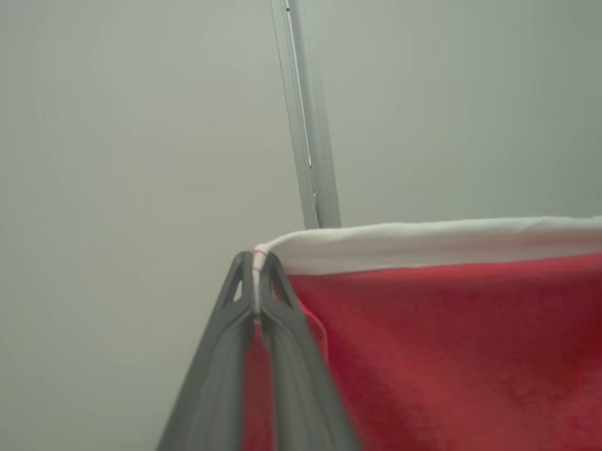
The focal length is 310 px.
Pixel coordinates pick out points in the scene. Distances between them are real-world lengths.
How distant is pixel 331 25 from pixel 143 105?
1.105 feet

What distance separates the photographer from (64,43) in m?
0.380

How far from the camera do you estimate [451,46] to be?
0.580m

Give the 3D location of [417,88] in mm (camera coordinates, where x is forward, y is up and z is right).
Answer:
(564, 238, 200)

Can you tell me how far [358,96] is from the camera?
0.541 m

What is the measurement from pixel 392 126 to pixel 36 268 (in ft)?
1.952

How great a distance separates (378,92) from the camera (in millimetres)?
549

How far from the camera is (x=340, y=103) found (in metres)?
0.534

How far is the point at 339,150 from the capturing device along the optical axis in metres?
0.536

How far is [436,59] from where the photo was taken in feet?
1.873

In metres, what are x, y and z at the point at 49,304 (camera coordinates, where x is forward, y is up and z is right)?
(0.376, -0.110, -0.346)

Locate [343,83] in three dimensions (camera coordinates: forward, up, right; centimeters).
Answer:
(53.5, 23.8, 7.0)

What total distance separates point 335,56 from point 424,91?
168 millimetres

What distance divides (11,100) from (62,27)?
12.3 cm

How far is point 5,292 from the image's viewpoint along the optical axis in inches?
14.02

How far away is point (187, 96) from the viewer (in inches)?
17.62
